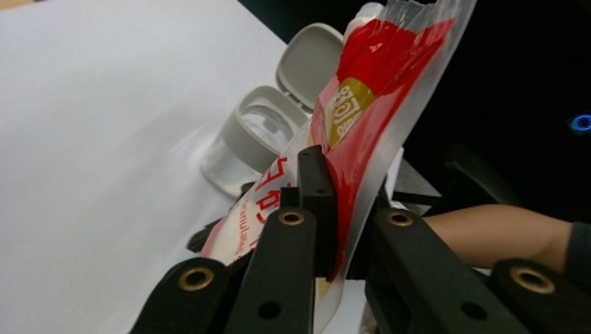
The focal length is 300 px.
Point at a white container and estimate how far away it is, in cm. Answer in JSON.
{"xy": [272, 113], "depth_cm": 32.1}
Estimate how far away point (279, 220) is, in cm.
7.4
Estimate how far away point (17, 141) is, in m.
0.253
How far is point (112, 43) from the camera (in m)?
0.351
